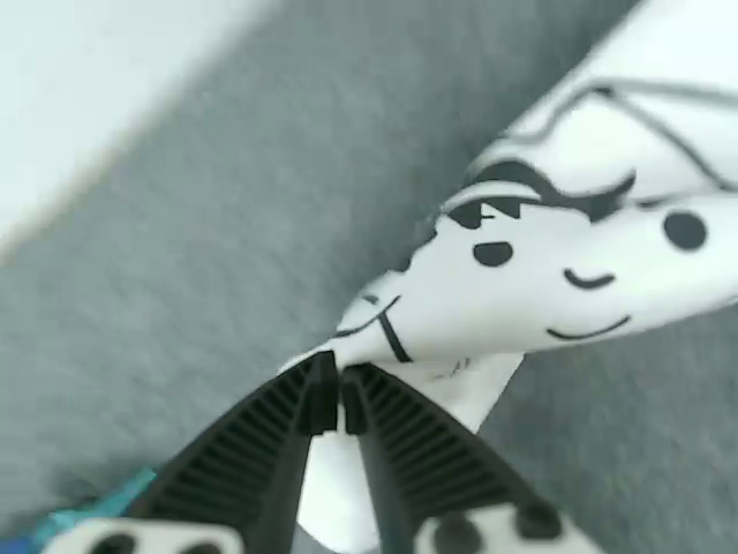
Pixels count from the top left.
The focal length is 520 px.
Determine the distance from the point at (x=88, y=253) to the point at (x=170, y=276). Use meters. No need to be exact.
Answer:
0.07 m
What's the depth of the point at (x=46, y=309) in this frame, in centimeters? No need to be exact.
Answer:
38 cm
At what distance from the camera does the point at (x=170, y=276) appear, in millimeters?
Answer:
359 mm
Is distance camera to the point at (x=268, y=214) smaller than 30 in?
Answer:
yes
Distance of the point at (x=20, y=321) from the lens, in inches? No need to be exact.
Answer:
15 in
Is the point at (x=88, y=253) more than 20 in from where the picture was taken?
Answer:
no
